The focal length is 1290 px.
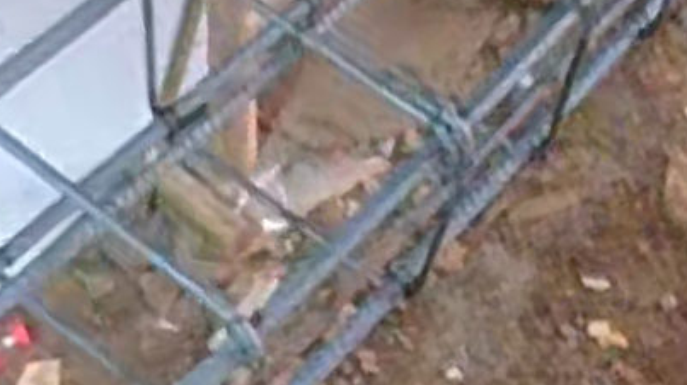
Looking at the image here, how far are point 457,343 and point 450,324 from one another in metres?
0.027

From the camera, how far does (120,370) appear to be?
1649 millimetres

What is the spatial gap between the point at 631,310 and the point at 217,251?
22.07 inches

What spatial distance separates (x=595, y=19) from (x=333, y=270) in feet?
3.020

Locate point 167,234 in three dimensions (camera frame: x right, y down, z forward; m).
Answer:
(-0.237, 0.057, 1.764)

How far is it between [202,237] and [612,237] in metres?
0.564

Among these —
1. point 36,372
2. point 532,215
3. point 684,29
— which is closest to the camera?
point 36,372

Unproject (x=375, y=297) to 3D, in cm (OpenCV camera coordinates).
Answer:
(4.3, 13.9, 171.3)

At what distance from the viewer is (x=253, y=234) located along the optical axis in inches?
67.02

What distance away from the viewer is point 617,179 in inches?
71.84

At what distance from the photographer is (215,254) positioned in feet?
5.698

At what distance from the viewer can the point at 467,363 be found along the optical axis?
5.369 ft

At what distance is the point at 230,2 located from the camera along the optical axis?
161.0 cm

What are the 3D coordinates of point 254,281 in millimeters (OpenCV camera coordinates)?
(-116, 118, 1705)

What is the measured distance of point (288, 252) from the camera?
1.695 meters

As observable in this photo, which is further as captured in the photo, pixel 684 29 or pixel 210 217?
pixel 684 29

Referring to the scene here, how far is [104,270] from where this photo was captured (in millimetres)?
1659

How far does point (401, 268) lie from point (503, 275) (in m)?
0.145

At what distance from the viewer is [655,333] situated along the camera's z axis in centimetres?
167.8

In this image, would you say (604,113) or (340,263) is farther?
(604,113)

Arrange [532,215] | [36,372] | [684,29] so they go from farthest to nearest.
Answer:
[684,29] → [532,215] → [36,372]

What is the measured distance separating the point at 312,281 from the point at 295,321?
71mm

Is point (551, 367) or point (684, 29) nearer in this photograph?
point (551, 367)
